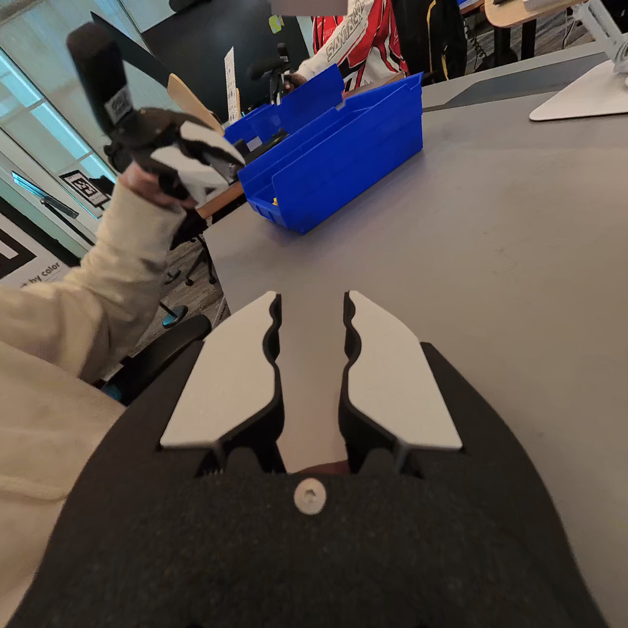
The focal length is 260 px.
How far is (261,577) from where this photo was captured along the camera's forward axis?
0.132ft

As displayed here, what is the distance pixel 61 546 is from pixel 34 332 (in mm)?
395

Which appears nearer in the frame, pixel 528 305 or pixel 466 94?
pixel 528 305

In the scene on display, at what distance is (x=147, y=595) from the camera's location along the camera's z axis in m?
0.038

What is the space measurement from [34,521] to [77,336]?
0.765ft

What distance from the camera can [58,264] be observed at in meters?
0.565

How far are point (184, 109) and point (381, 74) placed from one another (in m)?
0.873

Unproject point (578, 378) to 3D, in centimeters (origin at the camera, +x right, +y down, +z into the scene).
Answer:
(14.8, 3.6, 14.8)

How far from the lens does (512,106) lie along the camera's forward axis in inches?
16.57

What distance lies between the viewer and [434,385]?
0.076 metres

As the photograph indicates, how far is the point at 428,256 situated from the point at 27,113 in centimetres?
557.0

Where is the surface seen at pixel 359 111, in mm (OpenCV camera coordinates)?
(93, -412, 537)

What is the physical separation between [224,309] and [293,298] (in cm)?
171.5

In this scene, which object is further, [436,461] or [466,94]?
[466,94]

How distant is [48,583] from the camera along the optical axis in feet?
0.138

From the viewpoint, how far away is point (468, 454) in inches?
2.37

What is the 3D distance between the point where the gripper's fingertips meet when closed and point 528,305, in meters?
0.161

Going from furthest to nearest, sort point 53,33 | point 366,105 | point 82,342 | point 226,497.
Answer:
point 53,33 > point 366,105 > point 82,342 > point 226,497

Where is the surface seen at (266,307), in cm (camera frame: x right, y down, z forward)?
(-2.0, -0.3, 11.1)

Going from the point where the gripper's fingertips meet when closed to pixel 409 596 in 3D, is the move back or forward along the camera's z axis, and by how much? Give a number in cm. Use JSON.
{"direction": "back", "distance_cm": 10.5}

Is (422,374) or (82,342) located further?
(82,342)

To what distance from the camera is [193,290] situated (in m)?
2.461

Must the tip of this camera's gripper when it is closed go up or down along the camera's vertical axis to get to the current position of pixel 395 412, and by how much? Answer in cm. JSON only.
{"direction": "down", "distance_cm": 3.6}

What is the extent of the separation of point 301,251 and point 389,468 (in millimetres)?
366

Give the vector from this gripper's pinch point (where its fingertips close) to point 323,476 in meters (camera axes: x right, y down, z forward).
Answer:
(0.002, 0.042, -0.091)

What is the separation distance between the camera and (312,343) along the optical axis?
258 mm

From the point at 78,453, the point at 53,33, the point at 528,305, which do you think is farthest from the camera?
the point at 53,33
